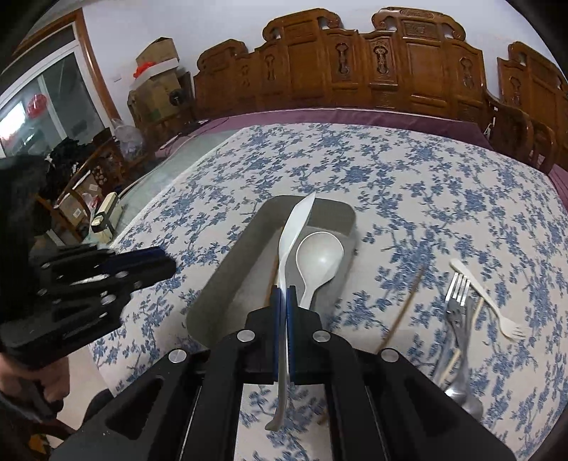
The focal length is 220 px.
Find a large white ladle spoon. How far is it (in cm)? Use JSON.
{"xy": [320, 251], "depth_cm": 26.0}
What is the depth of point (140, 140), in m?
1.42
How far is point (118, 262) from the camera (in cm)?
12.6
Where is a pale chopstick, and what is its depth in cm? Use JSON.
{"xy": [421, 271], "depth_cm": 22.5}
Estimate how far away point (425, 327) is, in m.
0.18
